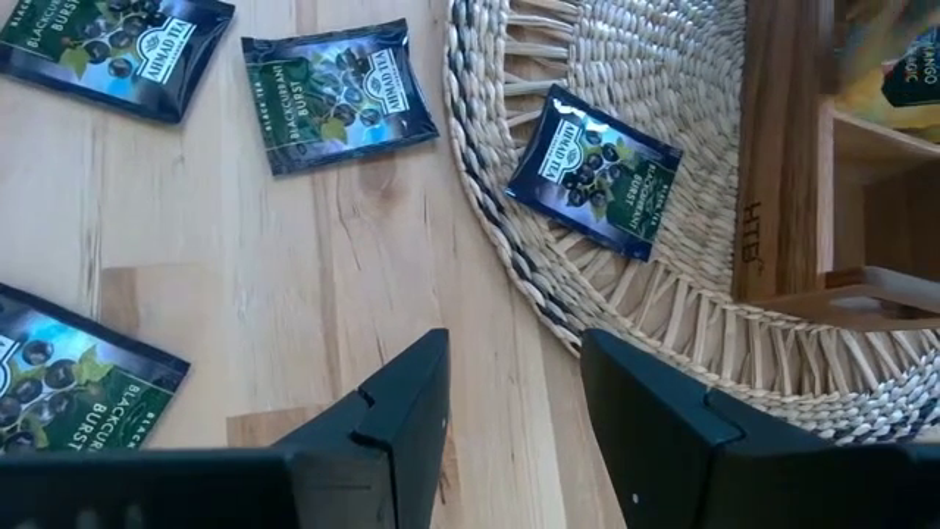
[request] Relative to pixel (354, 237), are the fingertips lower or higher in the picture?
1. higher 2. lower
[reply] 2.
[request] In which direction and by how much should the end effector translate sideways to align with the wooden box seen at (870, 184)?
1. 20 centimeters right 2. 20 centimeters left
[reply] 1.
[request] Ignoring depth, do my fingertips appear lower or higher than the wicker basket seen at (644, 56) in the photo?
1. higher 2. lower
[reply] 2.
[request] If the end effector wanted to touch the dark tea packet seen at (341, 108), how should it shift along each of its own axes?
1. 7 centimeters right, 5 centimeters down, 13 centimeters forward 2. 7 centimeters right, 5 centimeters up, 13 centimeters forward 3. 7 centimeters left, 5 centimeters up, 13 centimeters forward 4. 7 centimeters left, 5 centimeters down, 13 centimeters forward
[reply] 3.
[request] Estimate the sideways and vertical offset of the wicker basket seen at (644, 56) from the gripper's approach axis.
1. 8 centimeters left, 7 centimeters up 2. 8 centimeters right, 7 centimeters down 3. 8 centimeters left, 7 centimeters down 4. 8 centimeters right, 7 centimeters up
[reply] 4.
